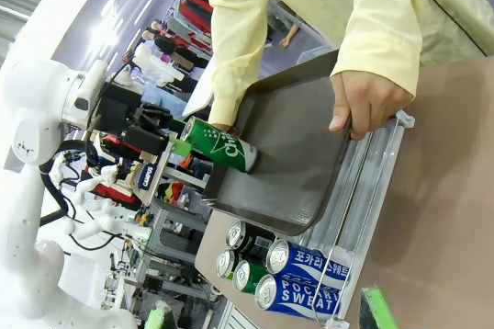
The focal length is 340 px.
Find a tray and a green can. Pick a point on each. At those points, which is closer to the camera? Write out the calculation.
Tray: pixel (284, 119), depth ≈ 58.6 cm
Green can: pixel (249, 273), depth ≈ 52.5 cm
Comparison: 52.5 < 58.6
Closer to the camera: green can
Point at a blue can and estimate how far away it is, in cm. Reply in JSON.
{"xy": [292, 261], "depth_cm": 45.8}
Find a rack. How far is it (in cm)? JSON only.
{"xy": [342, 234], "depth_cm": 58.0}
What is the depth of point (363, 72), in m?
0.353
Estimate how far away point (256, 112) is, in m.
0.690
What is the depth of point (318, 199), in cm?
43.6
